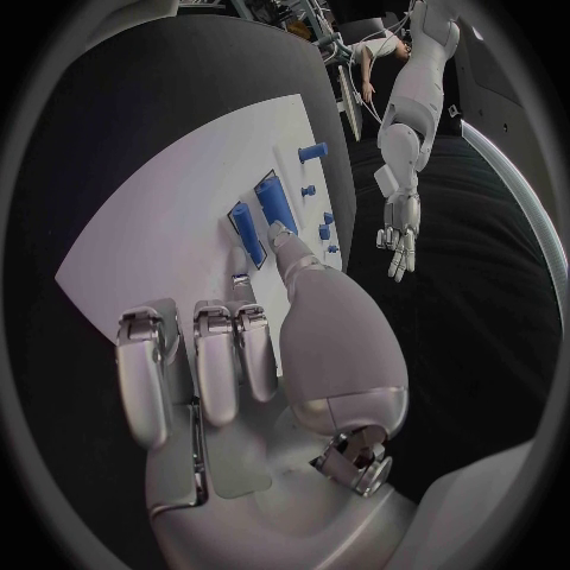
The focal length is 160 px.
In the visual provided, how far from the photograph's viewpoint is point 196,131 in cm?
10.2

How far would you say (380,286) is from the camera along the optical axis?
2.557ft

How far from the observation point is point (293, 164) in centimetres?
21.0

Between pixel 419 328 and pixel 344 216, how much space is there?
0.562m

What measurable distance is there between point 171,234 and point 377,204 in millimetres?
1439

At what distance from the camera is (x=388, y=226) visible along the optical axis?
1.020 feet

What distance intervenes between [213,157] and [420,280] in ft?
3.258

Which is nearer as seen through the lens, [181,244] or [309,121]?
[181,244]

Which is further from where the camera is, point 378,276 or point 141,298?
point 378,276

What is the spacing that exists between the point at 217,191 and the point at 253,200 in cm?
3.8

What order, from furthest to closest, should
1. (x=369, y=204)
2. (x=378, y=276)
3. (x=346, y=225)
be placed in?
(x=369, y=204) > (x=378, y=276) > (x=346, y=225)

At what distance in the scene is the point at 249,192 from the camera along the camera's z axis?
0.506 ft

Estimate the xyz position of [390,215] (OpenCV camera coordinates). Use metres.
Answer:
(0.255, -0.129, 0.309)

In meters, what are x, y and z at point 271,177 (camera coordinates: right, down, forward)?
(-0.010, -0.089, 0.152)

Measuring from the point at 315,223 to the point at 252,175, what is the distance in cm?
15.7

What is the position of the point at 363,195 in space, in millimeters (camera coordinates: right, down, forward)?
(762, -655, 1261)

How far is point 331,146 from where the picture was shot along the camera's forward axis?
37.9 cm

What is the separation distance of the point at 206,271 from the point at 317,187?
253 millimetres

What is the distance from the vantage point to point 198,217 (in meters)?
0.115

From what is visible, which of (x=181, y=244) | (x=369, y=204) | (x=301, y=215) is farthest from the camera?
(x=369, y=204)

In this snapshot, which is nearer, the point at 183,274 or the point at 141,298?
the point at 141,298

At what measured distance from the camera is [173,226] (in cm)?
10.0

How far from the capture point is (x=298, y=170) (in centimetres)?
22.1
